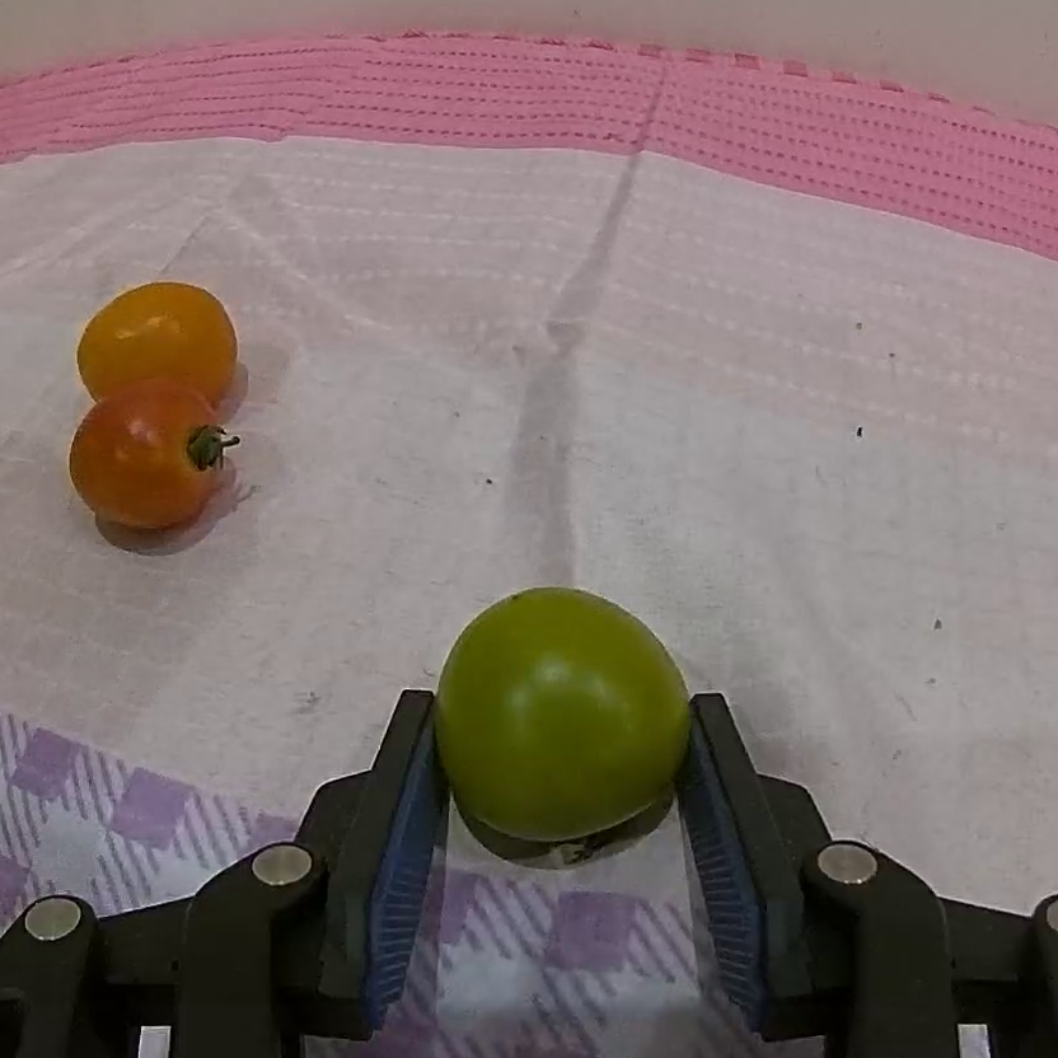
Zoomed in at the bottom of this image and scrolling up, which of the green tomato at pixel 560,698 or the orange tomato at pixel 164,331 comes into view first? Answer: the green tomato
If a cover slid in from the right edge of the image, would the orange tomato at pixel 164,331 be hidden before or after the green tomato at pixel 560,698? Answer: after
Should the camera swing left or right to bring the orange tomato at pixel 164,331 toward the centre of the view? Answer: left
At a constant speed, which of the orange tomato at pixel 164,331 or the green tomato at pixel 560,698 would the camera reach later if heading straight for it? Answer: the orange tomato
